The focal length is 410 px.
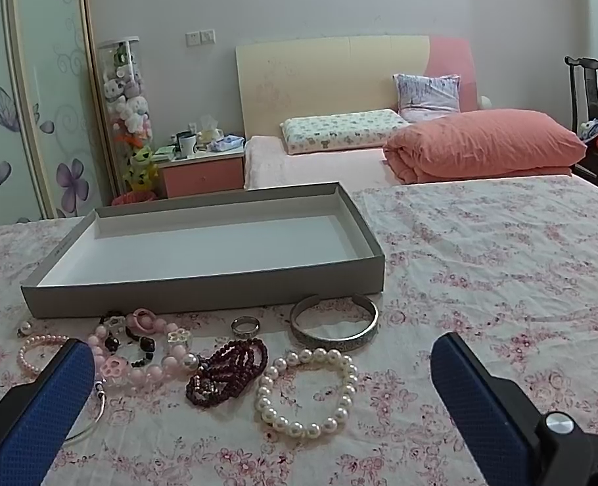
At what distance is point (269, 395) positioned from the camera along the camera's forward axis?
23.9 centimetres

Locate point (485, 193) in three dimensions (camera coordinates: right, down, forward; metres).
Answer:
(0.264, -0.066, 0.528)

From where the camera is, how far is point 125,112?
2.034 metres

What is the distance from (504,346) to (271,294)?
18.5 centimetres

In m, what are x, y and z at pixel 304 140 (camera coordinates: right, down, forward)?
(0.031, -0.496, 1.929)

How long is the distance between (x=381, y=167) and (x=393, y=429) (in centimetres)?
157.2

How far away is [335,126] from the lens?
2028 mm

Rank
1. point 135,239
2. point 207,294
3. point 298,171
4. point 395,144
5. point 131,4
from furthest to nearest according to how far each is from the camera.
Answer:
point 131,4
point 298,171
point 395,144
point 135,239
point 207,294

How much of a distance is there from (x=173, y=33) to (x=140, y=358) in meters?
2.302

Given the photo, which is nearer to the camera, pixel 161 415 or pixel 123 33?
pixel 161 415

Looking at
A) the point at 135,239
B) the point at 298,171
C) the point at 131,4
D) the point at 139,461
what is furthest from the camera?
the point at 131,4

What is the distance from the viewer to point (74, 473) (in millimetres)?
178

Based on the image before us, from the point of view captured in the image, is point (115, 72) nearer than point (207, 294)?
No

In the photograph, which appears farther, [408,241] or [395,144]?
[395,144]

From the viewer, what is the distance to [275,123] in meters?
2.282

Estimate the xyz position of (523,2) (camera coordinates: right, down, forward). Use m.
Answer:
(1.618, -1.632, 2.144)

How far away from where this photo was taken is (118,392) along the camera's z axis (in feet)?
0.794

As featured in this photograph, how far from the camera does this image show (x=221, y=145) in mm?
2126

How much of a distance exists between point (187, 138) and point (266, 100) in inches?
19.80

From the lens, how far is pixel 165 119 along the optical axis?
226.9cm

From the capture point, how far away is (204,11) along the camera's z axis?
6.679 feet

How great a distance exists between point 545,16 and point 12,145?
10.946 feet

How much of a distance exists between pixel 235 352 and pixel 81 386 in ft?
0.594
